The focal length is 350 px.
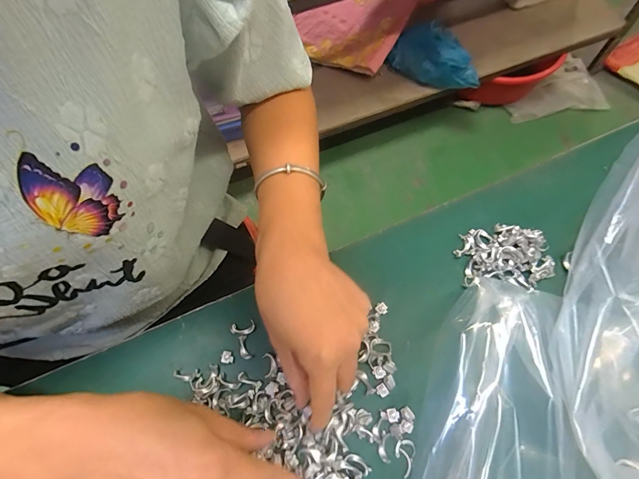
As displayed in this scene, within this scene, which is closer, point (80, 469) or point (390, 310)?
point (80, 469)

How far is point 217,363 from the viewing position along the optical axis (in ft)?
0.900

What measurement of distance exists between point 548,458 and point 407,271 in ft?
0.518

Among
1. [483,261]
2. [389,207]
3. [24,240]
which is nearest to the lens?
[24,240]

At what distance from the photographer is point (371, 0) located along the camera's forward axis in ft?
3.815

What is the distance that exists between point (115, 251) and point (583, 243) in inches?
12.34

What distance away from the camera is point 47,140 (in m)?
0.158

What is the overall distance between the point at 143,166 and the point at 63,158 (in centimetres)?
4.2

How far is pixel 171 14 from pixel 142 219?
0.391 feet

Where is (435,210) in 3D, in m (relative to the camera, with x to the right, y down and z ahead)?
(0.107, -0.027, 0.321)

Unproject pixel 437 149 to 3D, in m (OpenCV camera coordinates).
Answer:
(0.420, -0.321, 1.239)

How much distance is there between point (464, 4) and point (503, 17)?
6.26 inches

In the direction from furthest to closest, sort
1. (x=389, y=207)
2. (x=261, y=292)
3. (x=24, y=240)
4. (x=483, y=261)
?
(x=389, y=207), (x=483, y=261), (x=261, y=292), (x=24, y=240)

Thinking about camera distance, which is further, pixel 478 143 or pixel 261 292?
pixel 478 143

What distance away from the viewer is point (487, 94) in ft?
3.877

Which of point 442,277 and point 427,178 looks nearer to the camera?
point 442,277

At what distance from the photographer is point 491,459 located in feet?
0.727

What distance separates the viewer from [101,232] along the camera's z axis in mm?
196

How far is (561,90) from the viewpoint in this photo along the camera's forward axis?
128.2cm

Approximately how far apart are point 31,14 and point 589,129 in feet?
4.776

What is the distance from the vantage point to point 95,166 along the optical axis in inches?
6.86

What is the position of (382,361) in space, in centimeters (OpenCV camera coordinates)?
(4.8, 9.4, 26.9)

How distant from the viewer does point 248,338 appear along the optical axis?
28.1cm
